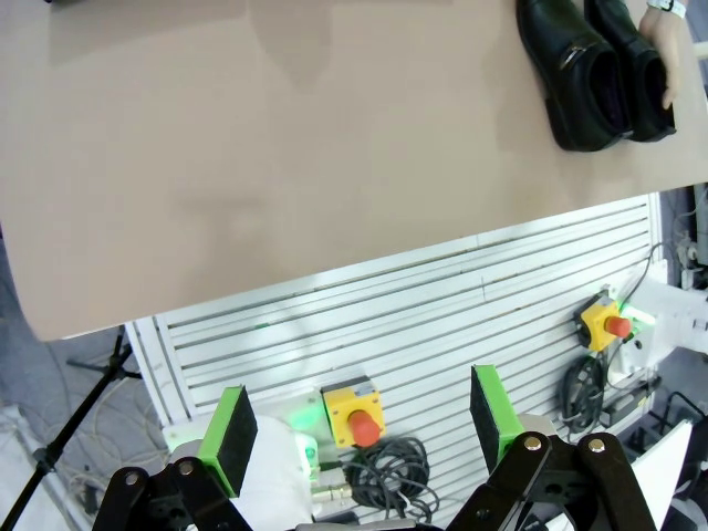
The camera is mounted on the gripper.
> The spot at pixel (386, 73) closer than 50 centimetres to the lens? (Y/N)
Y
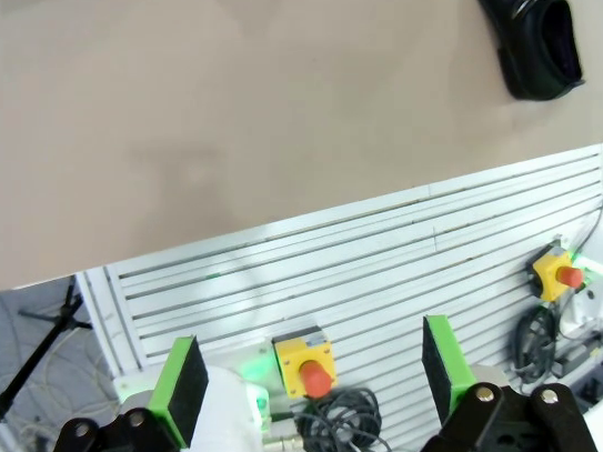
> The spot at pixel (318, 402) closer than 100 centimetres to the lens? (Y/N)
Y
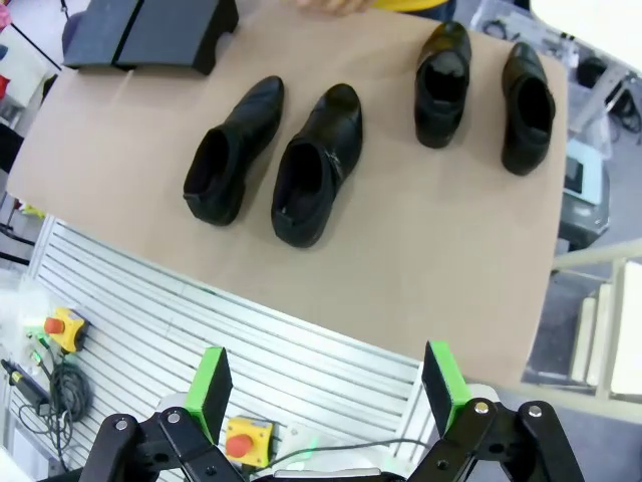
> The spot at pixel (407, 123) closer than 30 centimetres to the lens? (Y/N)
N
